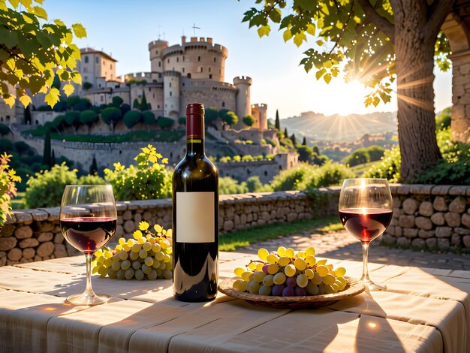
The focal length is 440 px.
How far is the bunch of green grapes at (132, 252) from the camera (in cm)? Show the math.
Opposite edges: (94, 254), (172, 254)
Actual span ≈ 23.5 cm
Span in pixels = 172 - 94 = 78 px
Distance from the camera = focal length × actual span / span in pixels = 440 × 23.5 / 78 = 132.6 cm
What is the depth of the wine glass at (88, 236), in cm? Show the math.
Opposite edges: (88, 184), (88, 305)
Actual span ≈ 30.1 cm
Span in pixels = 305 - 184 = 121 px
Distance from the camera = focal length × actual span / span in pixels = 440 × 30.1 / 121 = 109.5 cm
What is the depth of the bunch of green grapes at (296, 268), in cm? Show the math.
Opposite edges: (234, 271), (346, 271)
Actual span ≈ 26.1 cm
Span in pixels = 346 - 234 = 112 px
Distance from the camera = focal length × actual span / span in pixels = 440 × 26.1 / 112 = 102.5 cm
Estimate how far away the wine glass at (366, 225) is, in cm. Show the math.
Opposite edges: (369, 178), (369, 290)
Actual span ≈ 31.9 cm
Span in pixels = 290 - 178 = 112 px
Distance from the camera = focal length × actual span / span in pixels = 440 × 31.9 / 112 = 125.3 cm
